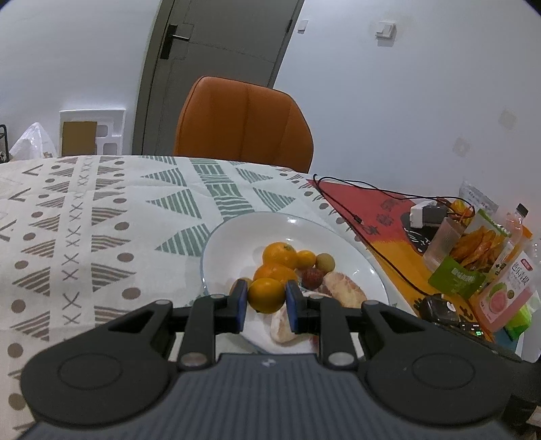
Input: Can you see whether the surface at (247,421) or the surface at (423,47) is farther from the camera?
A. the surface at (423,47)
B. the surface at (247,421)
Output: A
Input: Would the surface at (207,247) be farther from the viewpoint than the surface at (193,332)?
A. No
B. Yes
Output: B
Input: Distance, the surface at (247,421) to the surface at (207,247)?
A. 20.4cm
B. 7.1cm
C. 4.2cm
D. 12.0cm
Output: A
